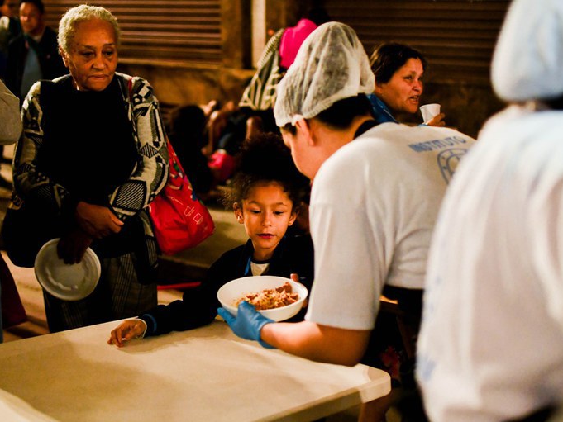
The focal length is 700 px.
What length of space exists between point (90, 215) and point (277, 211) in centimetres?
80

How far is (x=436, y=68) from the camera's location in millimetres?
6005

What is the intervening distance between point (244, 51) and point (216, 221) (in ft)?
6.55

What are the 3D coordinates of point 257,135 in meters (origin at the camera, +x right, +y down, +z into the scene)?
(-0.10, -0.32, 2.92)

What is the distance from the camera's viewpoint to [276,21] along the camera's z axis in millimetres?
6591

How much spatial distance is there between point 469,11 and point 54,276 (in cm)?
422

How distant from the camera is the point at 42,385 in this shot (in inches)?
82.3

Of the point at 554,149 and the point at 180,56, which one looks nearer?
the point at 554,149

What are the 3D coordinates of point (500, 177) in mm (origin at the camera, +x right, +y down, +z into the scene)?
(335, -51, 1068)

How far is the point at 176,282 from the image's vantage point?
18.1 ft

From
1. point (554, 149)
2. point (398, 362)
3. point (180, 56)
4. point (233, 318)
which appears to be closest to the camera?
point (554, 149)

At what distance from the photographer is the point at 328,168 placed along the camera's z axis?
166cm

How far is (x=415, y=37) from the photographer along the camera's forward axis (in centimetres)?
609

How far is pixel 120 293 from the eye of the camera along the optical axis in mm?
3135

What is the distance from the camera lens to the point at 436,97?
591 centimetres

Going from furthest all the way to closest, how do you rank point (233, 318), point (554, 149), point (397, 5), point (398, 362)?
point (397, 5), point (398, 362), point (233, 318), point (554, 149)

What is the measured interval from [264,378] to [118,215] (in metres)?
1.18

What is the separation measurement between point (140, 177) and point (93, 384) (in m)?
1.11

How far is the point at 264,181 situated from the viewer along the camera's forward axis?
279cm

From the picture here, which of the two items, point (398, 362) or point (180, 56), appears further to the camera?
point (180, 56)

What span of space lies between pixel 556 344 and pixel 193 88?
6629 mm

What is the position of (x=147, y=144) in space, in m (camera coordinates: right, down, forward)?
(-0.58, -0.28, 3.02)

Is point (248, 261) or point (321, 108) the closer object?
point (321, 108)
